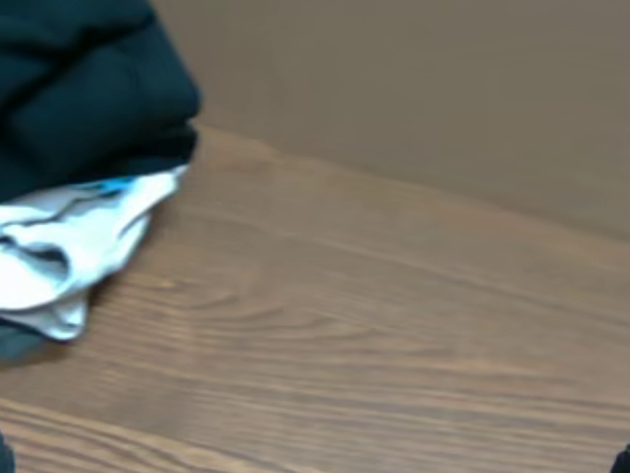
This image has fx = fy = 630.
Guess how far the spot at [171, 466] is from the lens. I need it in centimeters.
28.5 centimeters
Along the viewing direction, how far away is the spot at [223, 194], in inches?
20.0 inches
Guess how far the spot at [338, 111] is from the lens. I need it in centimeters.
59.5 centimeters
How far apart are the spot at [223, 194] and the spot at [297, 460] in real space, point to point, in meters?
0.257 meters
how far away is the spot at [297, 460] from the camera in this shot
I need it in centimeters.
30.4 centimeters
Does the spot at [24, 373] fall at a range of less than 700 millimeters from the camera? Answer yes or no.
Yes
